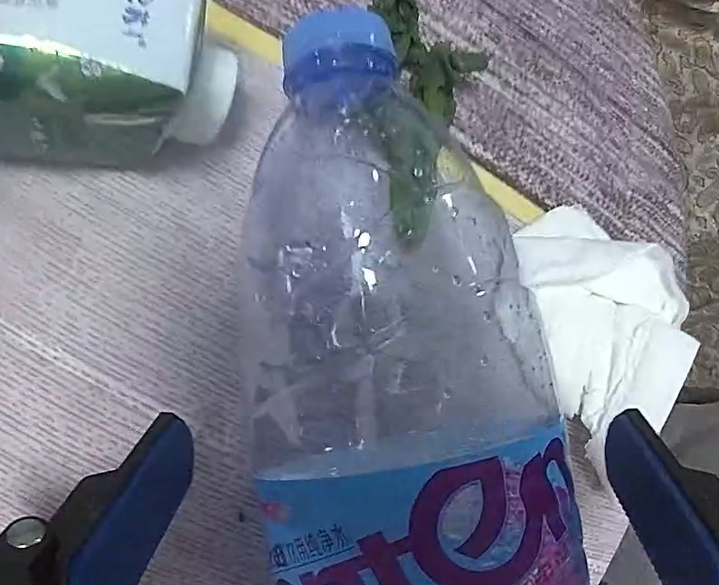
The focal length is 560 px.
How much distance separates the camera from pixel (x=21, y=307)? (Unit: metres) approx. 0.126 m
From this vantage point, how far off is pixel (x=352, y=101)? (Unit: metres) approx. 0.126 m
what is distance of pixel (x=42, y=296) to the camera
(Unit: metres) approx. 0.129 m
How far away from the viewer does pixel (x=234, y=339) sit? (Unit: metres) approx. 0.149 m
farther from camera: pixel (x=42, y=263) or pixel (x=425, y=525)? pixel (x=42, y=263)
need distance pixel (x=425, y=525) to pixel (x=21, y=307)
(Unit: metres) approx. 0.112 m
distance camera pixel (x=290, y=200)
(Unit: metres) approx. 0.120 m
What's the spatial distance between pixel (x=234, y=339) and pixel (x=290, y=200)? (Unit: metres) approx. 0.048 m
